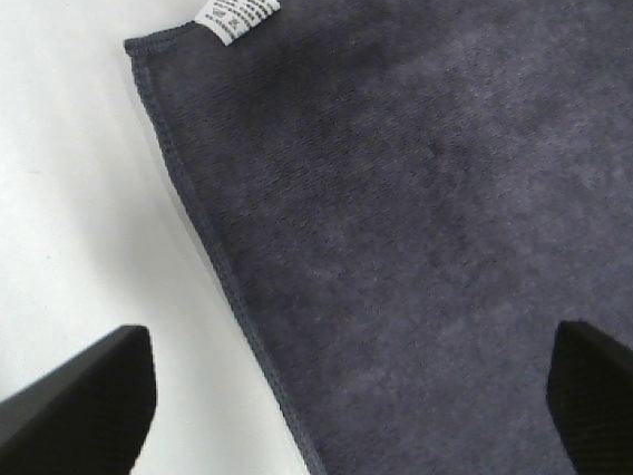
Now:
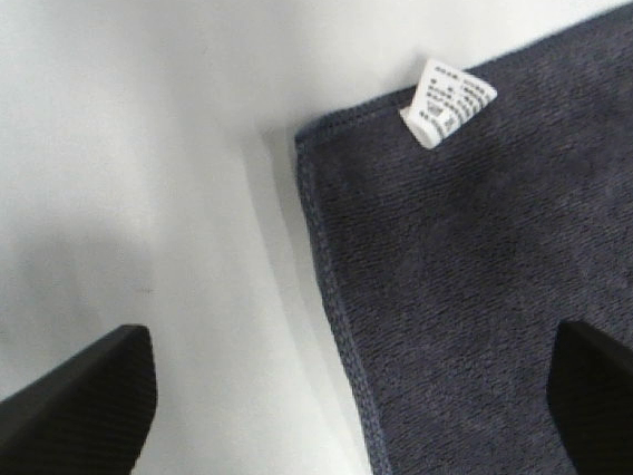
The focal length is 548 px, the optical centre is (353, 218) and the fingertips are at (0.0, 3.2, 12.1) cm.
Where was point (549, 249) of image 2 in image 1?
[359, 128]
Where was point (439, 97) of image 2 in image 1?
[224, 5]
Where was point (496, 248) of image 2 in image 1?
[313, 129]
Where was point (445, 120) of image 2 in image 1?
[228, 21]
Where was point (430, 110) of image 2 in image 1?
[215, 13]
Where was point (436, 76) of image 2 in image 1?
out of view
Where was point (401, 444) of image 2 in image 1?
[254, 287]
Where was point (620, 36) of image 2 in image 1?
out of view
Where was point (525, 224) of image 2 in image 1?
[334, 109]
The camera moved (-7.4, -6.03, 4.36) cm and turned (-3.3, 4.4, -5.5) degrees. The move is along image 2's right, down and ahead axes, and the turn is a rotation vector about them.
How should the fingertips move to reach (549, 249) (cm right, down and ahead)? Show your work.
Same point in image 1: (359, 128)
Lens distortion: small
Corrected for the turn = (359, 128) rotated by (3.3, -4.4, 5.5) degrees = (327, 94)
Disparity in x = 327 - 549 = -222 px
Pixels from centre = 327 - 353 = -26 px
Depth = (focal length × move right - pixels from centre × move ahead) / disparity = (548 × (-7.4) - (-26) × 4.36) / (-222) = (-4055.2 - (-113.36)) / (-222) = -3941.84 / (-222) = 17.8 cm
Right of the camera = (x - centre x) × depth / focal length = (549 - 353) × 17.8 / 548 = 6.4 cm
Down from the camera = (y - centre y) × depth / focal length = (249 - 218) × 17.8 / 548 = 1.0 cm
Offset = (right, down, depth) - fingertips = (6.4, 1.0, 17.8) - (0.0, 3.2, 12.1) = (6.4, -2.2, 5.7) cm
If I closed now, would that point be between the fingertips? no
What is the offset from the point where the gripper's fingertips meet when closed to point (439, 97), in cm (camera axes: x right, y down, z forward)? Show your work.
Same point in image 1: (224, 5)
Lens distortion: small
Corrected for the turn = (224, 5) rotated by (3.3, -4.4, 5.5) degrees = (199, -51)
Disparity in x = 199 - 439 = -240 px
Pixels from centre = 199 - 353 = -154 px
Depth = (focal length × move right - pixels from centre × move ahead) / disparity = (548 × (-7.4) - (-154) × 4.36) / (-240) = (-4055.2 - (-671.44)) / (-240) = -3383.76 / (-240) = 14.1 cm
Right of the camera = (x - centre x) × depth / focal length = (439 - 353) × 14.1 / 548 = 2.2 cm
Down from the camera = (y - centre y) × depth / focal length = (97 - 218) × 14.1 / 548 = -3.1 cm
Offset = (right, down, depth) - fingertips = (2.2, -3.1, 14.1) - (0.0, 3.2, 12.1) = (2.2, -6.3, 2.0) cm
If I closed now, would that point be between the fingertips? no
